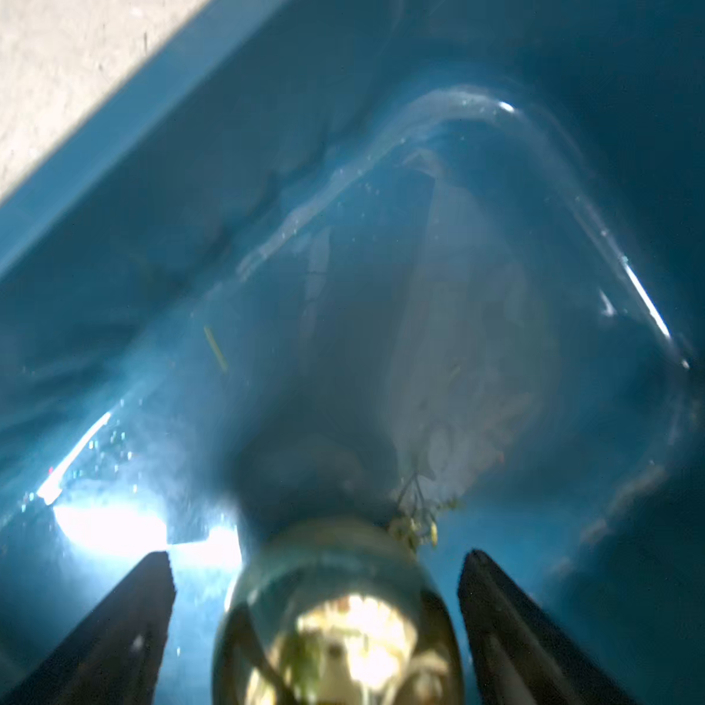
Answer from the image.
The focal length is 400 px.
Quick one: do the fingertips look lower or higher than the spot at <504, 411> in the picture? lower
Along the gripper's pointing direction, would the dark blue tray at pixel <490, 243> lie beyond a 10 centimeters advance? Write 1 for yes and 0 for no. 0
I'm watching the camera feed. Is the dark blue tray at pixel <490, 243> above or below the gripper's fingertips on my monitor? above
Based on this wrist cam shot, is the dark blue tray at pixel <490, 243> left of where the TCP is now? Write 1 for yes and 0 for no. 0
